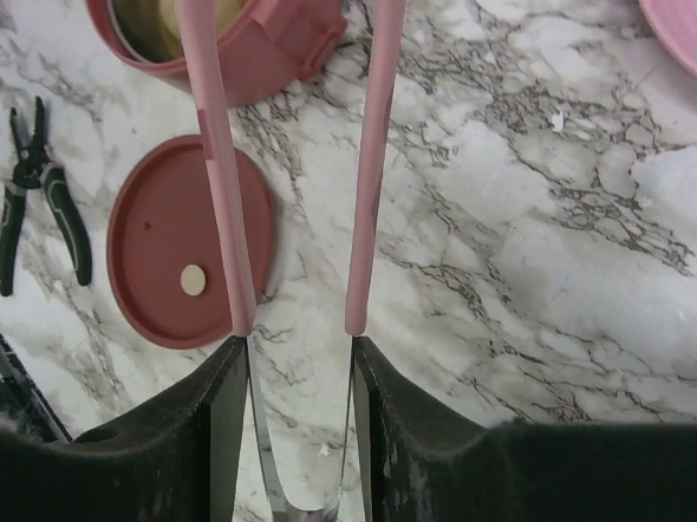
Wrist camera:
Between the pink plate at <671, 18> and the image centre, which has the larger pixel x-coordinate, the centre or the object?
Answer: the object
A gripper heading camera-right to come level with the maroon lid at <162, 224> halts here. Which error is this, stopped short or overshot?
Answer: overshot
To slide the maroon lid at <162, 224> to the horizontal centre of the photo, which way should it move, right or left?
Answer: right
